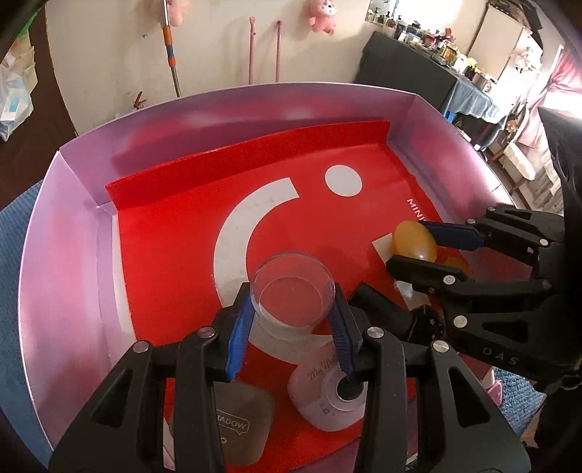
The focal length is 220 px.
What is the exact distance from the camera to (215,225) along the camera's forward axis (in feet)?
0.474

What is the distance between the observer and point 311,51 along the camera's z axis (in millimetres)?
975

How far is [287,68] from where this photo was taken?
103.9cm

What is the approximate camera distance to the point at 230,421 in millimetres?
73

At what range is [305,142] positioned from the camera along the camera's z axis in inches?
6.77

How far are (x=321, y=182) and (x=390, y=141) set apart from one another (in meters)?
0.109

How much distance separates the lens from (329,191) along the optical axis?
0.172 m

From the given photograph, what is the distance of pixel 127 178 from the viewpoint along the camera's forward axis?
120 millimetres

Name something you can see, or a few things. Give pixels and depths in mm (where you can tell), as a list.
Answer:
- box (66,226)
- clear glass cup (294,291)
- red liner (175,255): 131 mm
- held shell (415,242): 138 mm
- grey case (244,429)

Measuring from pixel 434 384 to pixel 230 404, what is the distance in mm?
85

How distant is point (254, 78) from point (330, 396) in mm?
1341

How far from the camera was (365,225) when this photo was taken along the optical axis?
0.531ft

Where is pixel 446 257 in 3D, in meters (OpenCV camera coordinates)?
(0.131, 0.021, 0.152)

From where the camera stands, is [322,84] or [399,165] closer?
[322,84]

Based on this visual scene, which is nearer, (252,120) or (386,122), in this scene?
(252,120)

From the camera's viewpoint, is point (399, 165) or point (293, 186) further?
point (399, 165)

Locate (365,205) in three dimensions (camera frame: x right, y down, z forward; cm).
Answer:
(6.1, -2.1, 17.0)

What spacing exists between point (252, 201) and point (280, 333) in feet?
0.297
